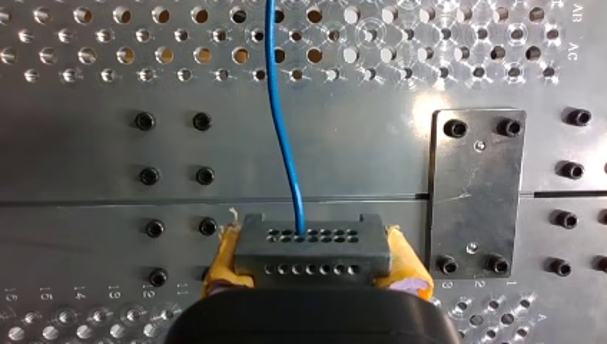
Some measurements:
Prompt: Can the hand, opened 2 cm, get around the bolted metal plate? Answer yes or no.
Response: No

Prompt: Please compute the straight-line distance between the grey connector seen at (337, 244) and the bolted metal plate seen at (476, 192). I need it in cm.
Response: 16.2 cm

Prompt: As seen in the photo, which lies farther from the camera: the grey connector or the bolted metal plate?
Response: The bolted metal plate

Prompt: Check the length of the bolted metal plate. I need it in cm.
Response: 10.0 cm

